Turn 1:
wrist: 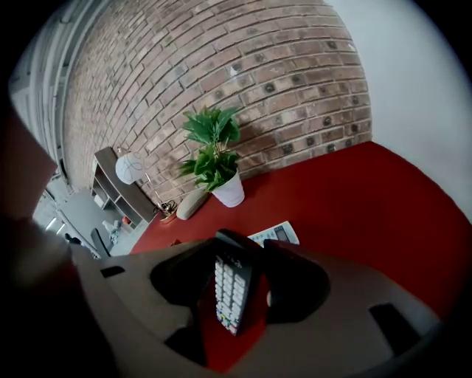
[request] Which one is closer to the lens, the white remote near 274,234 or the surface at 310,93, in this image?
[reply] The white remote near 274,234
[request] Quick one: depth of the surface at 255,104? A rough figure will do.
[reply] 35 cm
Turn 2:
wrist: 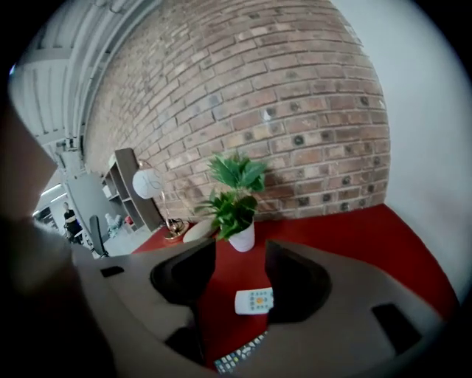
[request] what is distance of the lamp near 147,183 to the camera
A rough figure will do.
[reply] 35 cm
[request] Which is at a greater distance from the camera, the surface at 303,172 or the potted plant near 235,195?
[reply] The surface at 303,172
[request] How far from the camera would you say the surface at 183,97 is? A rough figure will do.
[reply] 39 cm
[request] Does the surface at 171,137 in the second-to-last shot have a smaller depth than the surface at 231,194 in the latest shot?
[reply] No
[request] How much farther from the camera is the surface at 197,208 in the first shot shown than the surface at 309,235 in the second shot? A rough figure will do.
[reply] 12 cm
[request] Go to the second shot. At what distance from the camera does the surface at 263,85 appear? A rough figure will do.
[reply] 31 cm
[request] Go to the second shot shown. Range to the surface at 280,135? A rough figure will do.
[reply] 37 cm
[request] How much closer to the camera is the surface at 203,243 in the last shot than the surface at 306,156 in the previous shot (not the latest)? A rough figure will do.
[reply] 34 cm
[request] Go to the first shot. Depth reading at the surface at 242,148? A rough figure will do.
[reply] 44 cm
